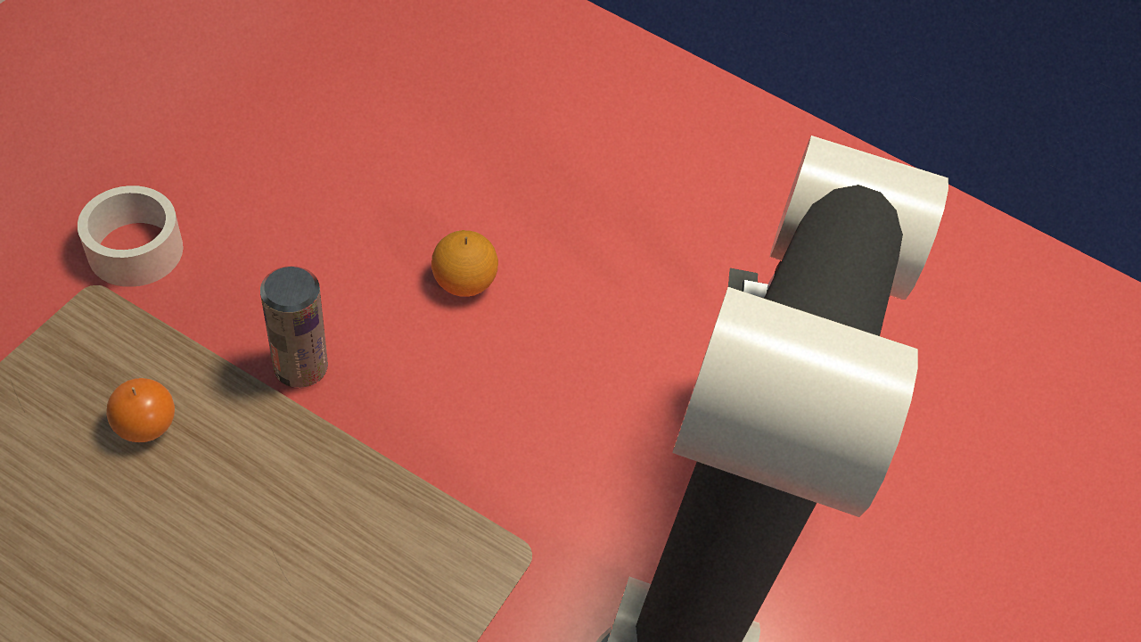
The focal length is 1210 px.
[request] How far does the can at (294, 325) lie from the point of view of this shot in centimetres?
[reply] Somewhere near 109.8 cm.
[request] Taking depth into account, what's the distance between the can at (294, 325) and the spot at (234, 448) in centimetres?
[reply] Close to 13.9 cm.
[request] What's the z-distance of the spot at (490, 387) from the camera in centimetres?
[reply] Its depth is about 121.0 cm.
[request] Depth of the spot at (146, 423) from the viewer in centimetres?
[reply] About 109.6 cm.
[request] Would you say the spot at (234, 448) lies more than 60 cm from where the camera is? (Y/N)
[reply] Y
[request] Tell me the distance from the viewpoint to the spot at (290, 553). (Unit: centimetres)
[reply] Its depth is about 108.2 cm.
[request] Need depth of the spot at (1075, 450) from the camera. (Unit: centimetres)
[reply] Roughly 123.8 cm from the viewpoint.
